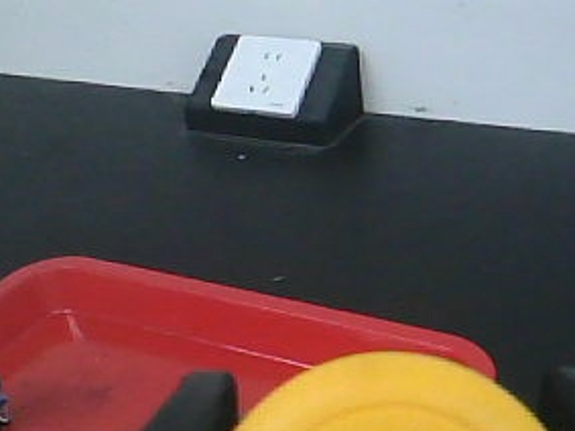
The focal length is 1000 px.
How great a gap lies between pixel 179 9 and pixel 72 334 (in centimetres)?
45.3

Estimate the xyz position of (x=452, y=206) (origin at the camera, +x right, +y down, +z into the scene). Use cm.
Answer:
(13.0, -0.7, 78.4)

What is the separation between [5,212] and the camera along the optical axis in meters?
0.84

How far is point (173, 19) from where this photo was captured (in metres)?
1.03

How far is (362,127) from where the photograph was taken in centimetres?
94.0

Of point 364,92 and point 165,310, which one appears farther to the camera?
point 364,92

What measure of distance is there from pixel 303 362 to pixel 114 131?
0.45 m

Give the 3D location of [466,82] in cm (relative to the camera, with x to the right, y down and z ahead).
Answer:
(16.5, -12.4, 91.6)

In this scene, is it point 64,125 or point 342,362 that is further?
point 64,125

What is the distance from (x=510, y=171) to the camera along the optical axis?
0.83 meters

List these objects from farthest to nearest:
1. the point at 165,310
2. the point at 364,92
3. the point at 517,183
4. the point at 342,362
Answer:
1. the point at 364,92
2. the point at 517,183
3. the point at 165,310
4. the point at 342,362

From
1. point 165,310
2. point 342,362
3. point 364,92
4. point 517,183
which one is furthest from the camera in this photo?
point 364,92

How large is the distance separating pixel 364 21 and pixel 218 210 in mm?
249

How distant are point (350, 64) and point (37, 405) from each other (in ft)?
1.53

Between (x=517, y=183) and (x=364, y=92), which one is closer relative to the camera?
(x=517, y=183)

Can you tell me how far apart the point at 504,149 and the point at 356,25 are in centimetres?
18.7

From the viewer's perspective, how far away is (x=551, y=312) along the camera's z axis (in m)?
0.64

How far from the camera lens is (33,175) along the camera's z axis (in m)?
0.90

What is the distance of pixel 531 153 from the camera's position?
2.817 feet

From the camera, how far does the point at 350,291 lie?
0.69m

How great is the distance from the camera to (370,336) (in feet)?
1.92

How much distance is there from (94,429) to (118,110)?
20.02 inches

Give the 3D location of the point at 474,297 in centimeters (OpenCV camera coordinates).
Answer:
(12.5, 5.6, 66.5)
